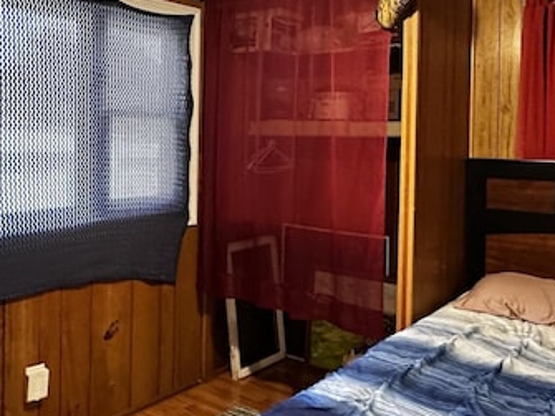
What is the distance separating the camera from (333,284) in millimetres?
2987

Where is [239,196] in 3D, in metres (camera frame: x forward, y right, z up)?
(3.34, -0.21, 0.07)

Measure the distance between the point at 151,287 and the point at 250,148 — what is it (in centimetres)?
93

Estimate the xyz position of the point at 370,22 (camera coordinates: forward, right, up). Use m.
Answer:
(2.71, 0.44, 0.88)

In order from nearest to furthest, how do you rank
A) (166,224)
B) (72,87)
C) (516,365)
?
1. (516,365)
2. (72,87)
3. (166,224)

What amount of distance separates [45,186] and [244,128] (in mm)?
1093

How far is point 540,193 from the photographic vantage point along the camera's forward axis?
300 centimetres

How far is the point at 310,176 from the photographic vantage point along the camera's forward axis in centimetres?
304

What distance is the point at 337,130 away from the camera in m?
2.89

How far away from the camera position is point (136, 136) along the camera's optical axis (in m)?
3.08

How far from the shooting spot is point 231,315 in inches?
146

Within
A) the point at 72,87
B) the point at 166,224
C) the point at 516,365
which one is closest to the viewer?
the point at 516,365

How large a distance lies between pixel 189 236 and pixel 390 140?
4.33 feet

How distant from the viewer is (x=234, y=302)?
3705 millimetres

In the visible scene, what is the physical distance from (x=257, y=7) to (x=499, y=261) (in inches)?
74.2

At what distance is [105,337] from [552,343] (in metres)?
2.10

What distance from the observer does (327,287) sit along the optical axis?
3.02m

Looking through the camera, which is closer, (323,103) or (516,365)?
(516,365)

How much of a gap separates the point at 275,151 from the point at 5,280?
1.42 metres

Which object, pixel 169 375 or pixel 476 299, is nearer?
pixel 476 299

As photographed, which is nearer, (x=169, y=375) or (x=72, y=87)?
(x=72, y=87)

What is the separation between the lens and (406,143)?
2.72m

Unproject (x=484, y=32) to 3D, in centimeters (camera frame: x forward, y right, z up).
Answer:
(311, 113, 96)
